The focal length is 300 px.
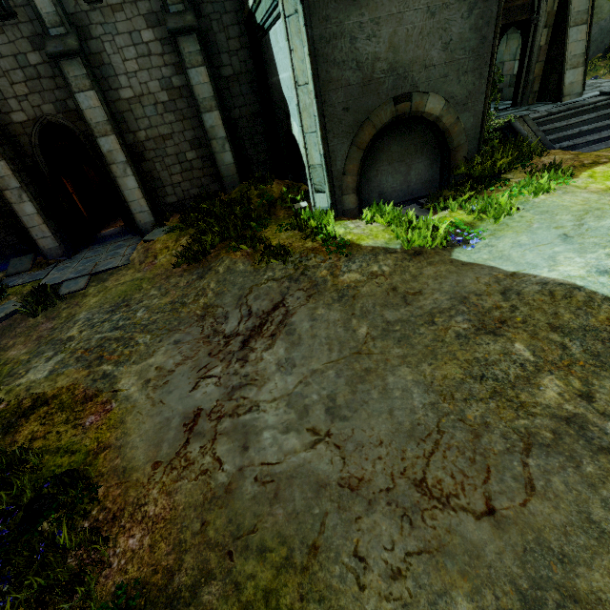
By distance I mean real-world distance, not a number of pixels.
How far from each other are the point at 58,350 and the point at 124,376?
222 centimetres

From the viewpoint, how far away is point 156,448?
3.87m

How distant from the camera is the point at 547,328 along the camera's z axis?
4.16 m

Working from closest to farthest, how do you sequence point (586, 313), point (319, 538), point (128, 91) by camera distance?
1. point (319, 538)
2. point (586, 313)
3. point (128, 91)

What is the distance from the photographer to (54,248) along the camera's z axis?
1030 centimetres

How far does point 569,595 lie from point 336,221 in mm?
7114

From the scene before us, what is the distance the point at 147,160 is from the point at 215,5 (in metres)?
5.03

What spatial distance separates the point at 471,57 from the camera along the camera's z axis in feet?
22.9

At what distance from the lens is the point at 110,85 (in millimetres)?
9359

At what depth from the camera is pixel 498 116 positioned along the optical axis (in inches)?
404

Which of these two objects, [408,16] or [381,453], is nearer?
[381,453]

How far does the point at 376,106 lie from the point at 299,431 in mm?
7139

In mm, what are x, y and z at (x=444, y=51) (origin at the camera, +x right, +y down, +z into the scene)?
(3101, -5620, 6773)

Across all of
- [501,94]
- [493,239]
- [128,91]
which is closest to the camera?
[493,239]

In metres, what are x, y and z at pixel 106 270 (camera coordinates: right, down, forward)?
(-5.97, -1.04, 9.16)

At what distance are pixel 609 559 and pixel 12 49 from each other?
15204 millimetres

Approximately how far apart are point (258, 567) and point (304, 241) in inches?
230

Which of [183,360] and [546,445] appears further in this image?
[183,360]

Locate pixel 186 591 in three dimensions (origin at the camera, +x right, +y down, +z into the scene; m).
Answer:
(-1.04, 2.50, 2.66)

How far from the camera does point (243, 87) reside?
10180mm

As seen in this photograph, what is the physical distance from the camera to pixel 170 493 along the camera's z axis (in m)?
3.38

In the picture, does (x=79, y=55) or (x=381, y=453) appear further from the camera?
(x=79, y=55)

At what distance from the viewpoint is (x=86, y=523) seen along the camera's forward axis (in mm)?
3285
